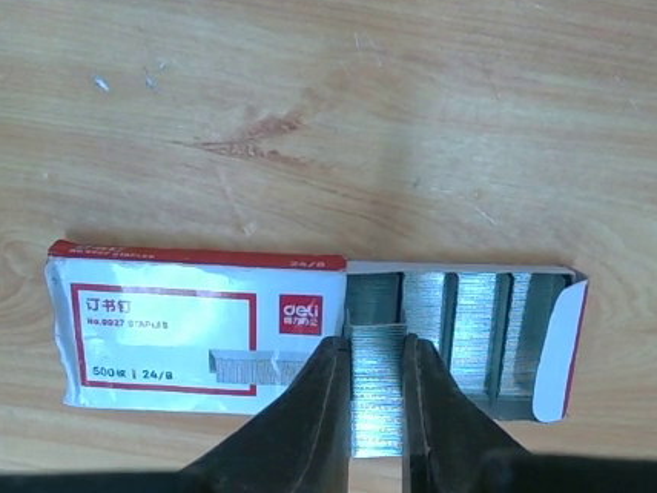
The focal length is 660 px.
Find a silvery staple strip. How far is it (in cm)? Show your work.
Position in the image: (376, 338)
Edges: (378, 324), (378, 456)
Size in the image = 456 - 324 = 132 px
Physical size ~ 3.2 cm
Distance = focal length * physical size / size in the image = 660 * 3.2 / 132 = 16.0 cm
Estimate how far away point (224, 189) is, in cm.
15.4
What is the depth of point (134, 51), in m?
0.143
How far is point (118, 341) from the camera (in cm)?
15.4
